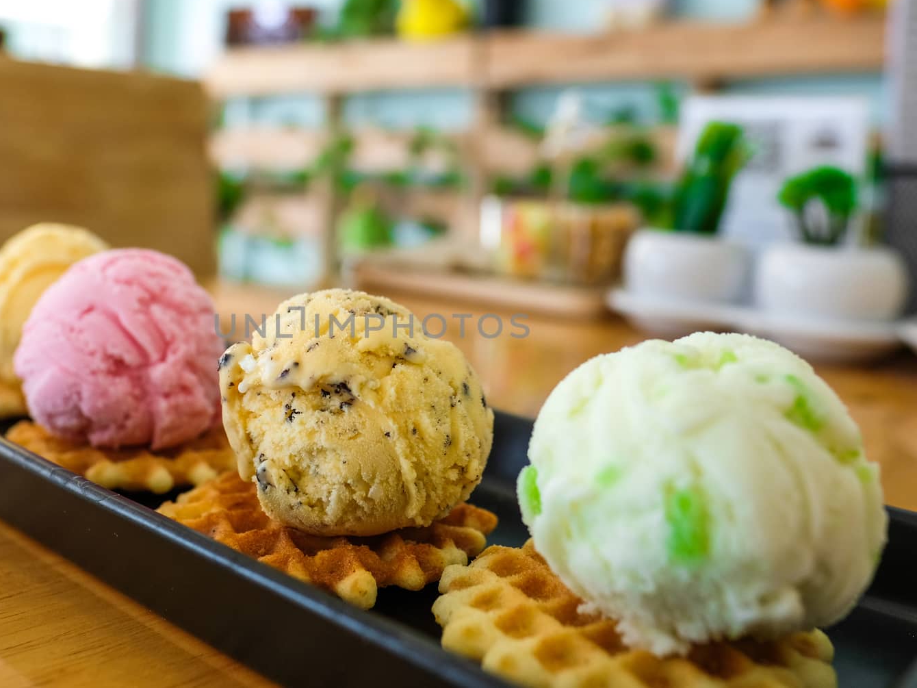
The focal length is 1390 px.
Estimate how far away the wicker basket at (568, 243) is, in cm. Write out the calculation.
Opposite edges: (502, 217), (638, 225)
Actual size ~ 6.5 cm
Apparent size = sqrt((638 - 502)**2 + (225 - 217)**2) = 136 px
Distance from the camera = focal length * actual size / apparent size = 1390 * 6.5 / 136 = 66.4 cm
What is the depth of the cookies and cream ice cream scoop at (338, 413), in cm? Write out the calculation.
Opposite edges: (221, 413), (493, 413)
Actual size ~ 5.9 cm
Apparent size = 493 - 221 = 272 px
Distance from the camera = focal length * actual size / apparent size = 1390 * 5.9 / 272 = 30.2 cm
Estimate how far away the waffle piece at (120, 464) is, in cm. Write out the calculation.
Opposite edges: (7, 439), (231, 449)
Actual size ~ 5.6 cm
Apparent size = sqrt((231 - 7)**2 + (449 - 439)**2) = 224 px
Distance from the camera = focal length * actual size / apparent size = 1390 * 5.6 / 224 = 34.7 cm
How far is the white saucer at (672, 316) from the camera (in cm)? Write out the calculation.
Opposite edges: (608, 306), (737, 326)
Actual size ~ 5.2 cm
Apparent size = sqrt((737 - 608)**2 + (326 - 306)**2) = 131 px
Distance from the camera = focal length * actual size / apparent size = 1390 * 5.2 / 131 = 55.2 cm
